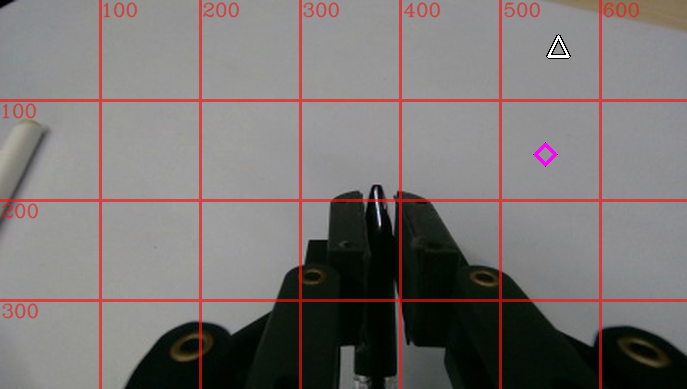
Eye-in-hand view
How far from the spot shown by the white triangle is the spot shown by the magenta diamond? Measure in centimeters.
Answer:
Approx. 8.2 cm
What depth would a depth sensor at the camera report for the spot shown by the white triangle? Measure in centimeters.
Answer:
Approx. 20.0 cm
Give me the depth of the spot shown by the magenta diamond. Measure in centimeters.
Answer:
Approx. 16.2 cm
